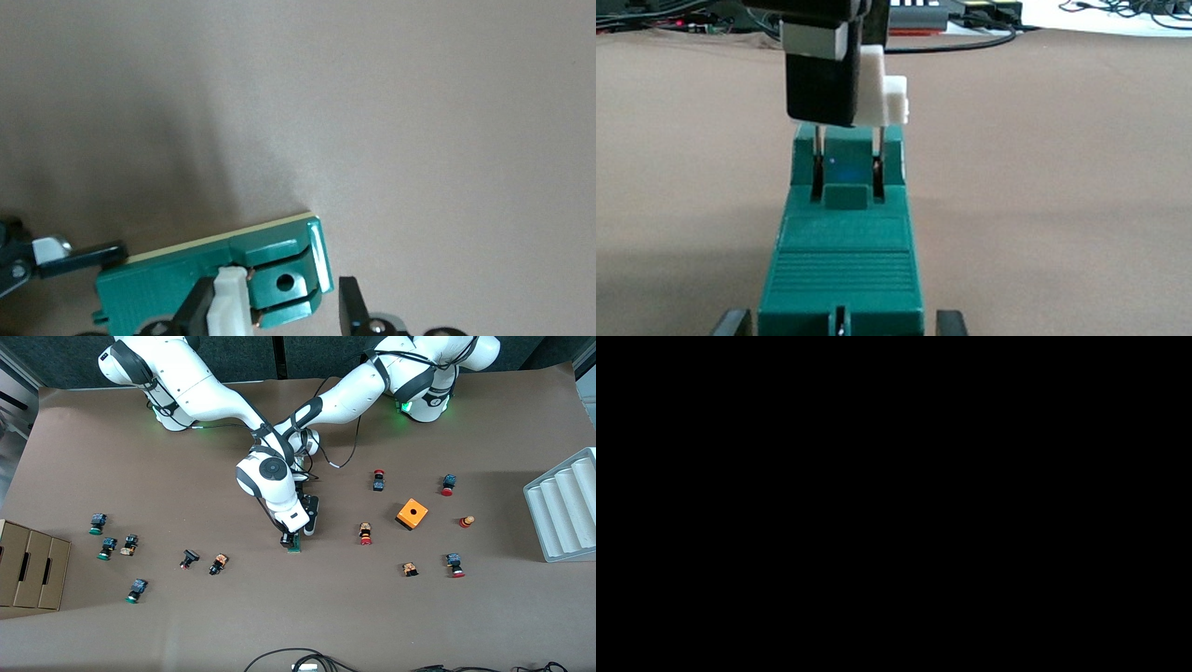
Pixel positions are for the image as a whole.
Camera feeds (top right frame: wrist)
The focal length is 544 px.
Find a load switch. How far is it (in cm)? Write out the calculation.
Location: (840, 269)
Opposite edges: (769, 262), (917, 262)
Span in the image = 917 - 769 = 148 px
Real span ≈ 4.3 cm
Distance from the camera = focal length * real span / span in the image = 544 * 4.3 / 148 = 15.8 cm
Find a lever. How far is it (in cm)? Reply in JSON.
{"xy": [885, 91], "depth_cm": 19.5}
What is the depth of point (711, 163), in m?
0.301
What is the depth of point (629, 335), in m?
0.174
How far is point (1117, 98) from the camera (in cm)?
41.4
